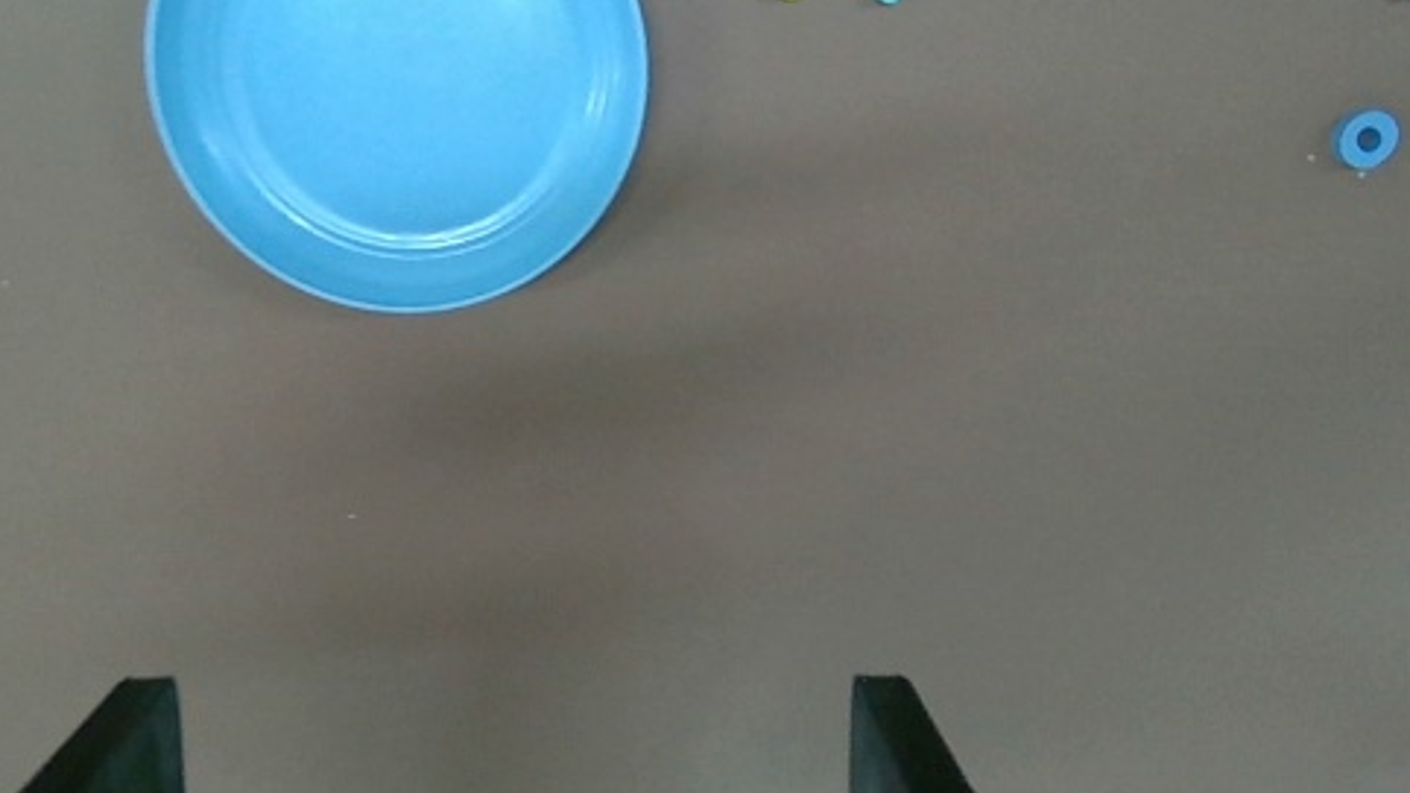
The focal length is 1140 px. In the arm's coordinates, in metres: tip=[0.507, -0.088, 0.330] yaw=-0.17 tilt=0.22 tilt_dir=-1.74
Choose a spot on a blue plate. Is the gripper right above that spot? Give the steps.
Blue plate: at (396, 42)
Spot straight below the gripper: (563, 186)
Offset right in the picture ≈ -0.067 m
Offset up in the picture ≈ 0.060 m
Picture right, in the arm's axes = (cos(yaw), sin(yaw)) = (cos(-0.17), sin(-0.17)) = (0.986, -0.169)
Picture up, in the arm's axes = (-sin(yaw), cos(yaw)) = (0.169, 0.986)
Move = offset right × picture right + offset up × picture up = -0.067 × (0.986, -0.169) + 0.060 × (0.169, 0.986) = (-0.056, 0.070) m
Target = tip + move = (0.507, -0.088) + (-0.056, 0.070) = (0.451, -0.018) m
Distance to move = √((-0.056)² + 0.070²) = 0.090 m
Lined up (within 0.02 m)? 0.090 ≥ 0.02, so no
